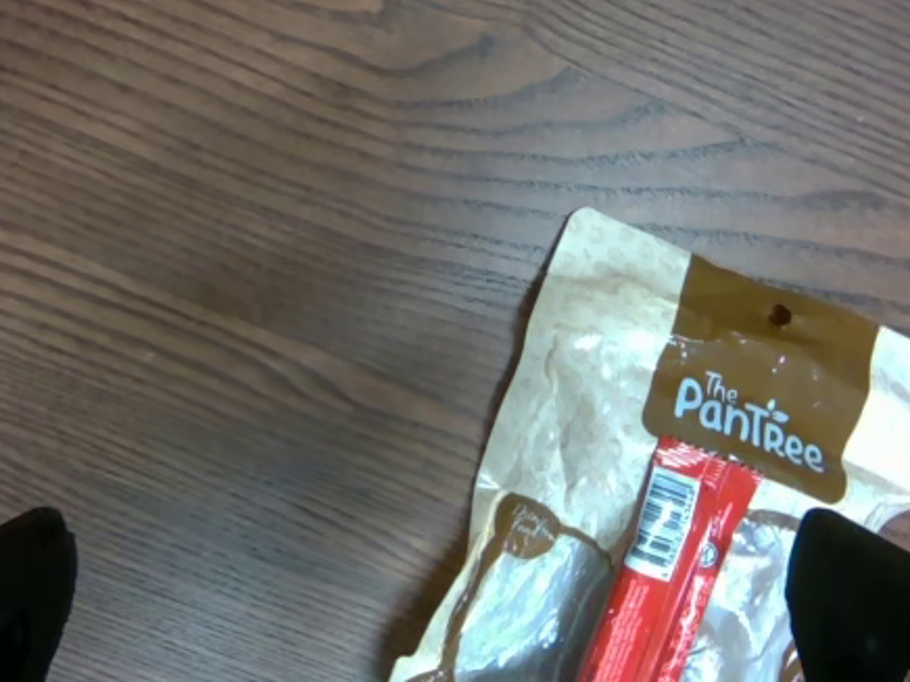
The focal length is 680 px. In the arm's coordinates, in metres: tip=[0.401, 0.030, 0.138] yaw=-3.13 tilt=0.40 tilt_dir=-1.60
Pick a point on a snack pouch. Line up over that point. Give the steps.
Snack pouch: pixel (677, 351)
Spot straight below the gripper: (411, 379)
Error right in the picture: about 0.086 m
Error up in the picture: about 0.013 m
Picture right, in the arm's axes = (cos(yaw), sin(yaw)) = (cos(-3.13), sin(-3.13)) = (-1.000, -0.012)
Picture up, in the arm's axes = (-sin(yaw), cos(yaw)) = (0.012, -1.000)
Move = error right * picture right + error up * picture up = 0.086 * (-1.000, -0.012) + 0.013 * (0.012, -1.000) = (-0.086, -0.014) m
Goal = tip + move = (0.401, 0.030) + (-0.086, -0.014) = (0.315, 0.016) m
Distance to move = sqrt((-0.086)^2 + (-0.014)^2) = 0.087 m
Lined up before moving (within 0.02 m)? 0.087 >= 0.02, so no
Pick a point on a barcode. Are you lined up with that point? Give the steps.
Barcode: pixel (673, 491)
Spot straight below the gripper: (411, 379)
Error right in the picture: about 0.082 m
Error up in the picture: about -0.029 m
Picture right, in the arm's axes = (cos(yaw), sin(yaw)) = (cos(-3.13), sin(-3.13)) = (-1.000, -0.012)
Picture up, in the arm's axes = (-sin(yaw), cos(yaw)) = (0.012, -1.000)
Move = error right * picture right + error up * picture up = 0.082 * (-1.000, -0.012) + (-0.029) * (0.012, -1.000) = (-0.082, 0.028) m
Goal = tip + move = (0.401, 0.030) + (-0.082, 0.028) = (0.319, 0.058) m
Distance to move = sqrt((-0.082)^2 + 0.028^2) = 0.087 m
Lined up (within 0.02 m)? 0.087 >= 0.02, so no
